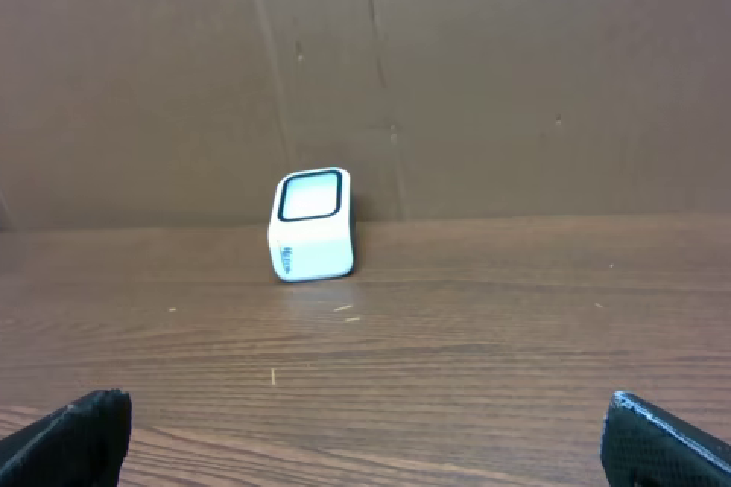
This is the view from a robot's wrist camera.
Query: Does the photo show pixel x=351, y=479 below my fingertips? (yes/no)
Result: Yes.
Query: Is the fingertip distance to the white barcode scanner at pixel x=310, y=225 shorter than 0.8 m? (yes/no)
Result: Yes.
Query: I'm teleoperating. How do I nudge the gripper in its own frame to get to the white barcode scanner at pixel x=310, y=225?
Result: 0.058 m to the left, then 0.137 m down, then 0.417 m forward.
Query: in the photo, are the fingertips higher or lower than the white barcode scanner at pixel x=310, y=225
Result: Lower.
